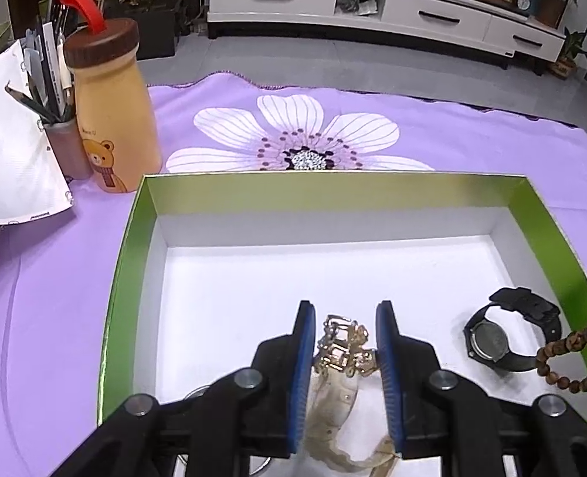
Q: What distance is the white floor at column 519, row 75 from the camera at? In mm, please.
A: Estimated at 1665 mm.
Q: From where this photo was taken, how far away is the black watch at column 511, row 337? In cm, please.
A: It's about 22.5 cm away.
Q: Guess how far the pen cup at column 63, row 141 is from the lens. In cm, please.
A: The pen cup at column 63, row 141 sits about 26.2 cm away.
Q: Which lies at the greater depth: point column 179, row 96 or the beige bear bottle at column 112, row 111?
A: The farther one is point column 179, row 96.
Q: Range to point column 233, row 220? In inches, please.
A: Roughly 9.5 in from the viewpoint.
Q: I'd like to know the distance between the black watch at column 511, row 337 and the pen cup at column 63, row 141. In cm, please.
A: The distance is about 39.9 cm.
